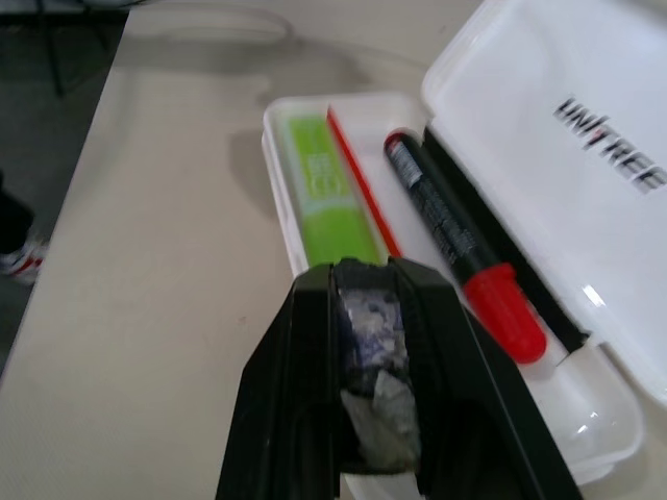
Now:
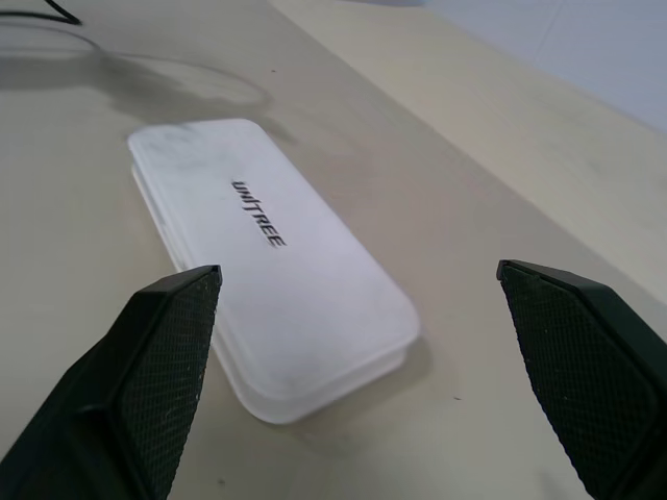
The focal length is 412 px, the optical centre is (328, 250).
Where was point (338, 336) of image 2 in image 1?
hidden
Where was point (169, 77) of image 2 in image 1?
[326, 39]
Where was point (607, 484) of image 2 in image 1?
on the gripper
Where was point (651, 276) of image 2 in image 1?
out of view
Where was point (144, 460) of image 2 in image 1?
on the gripper
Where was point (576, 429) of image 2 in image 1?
on the gripper
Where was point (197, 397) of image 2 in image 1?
on the gripper
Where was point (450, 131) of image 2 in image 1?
out of view
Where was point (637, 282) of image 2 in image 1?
out of view
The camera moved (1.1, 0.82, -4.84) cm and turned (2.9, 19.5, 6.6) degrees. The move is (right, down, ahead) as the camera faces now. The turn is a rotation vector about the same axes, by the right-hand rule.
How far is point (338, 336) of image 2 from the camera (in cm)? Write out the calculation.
Match in image 1: hidden, so can't triangulate
Estimated depth ≈ 17.4 cm
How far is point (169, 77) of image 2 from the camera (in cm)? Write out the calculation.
Match in image 1: (326, 39)
Lens distortion: small
Without the rotation = (326, 39) rotated by (-2.9, -19.5, -6.6) degrees = (157, 61)
Parallax in y = 61 - 77 = -16 px
Pixels from centre = 61 - 250 = -189 px
Depth = (focal length × move down - pixels from centre × move ahead) / parallax = (412 × 0.82 - (-189) × (-4.84)) / (-16) = (337.84 - 914.76) / (-16) = -576.92 / (-16) = 36.1 cm
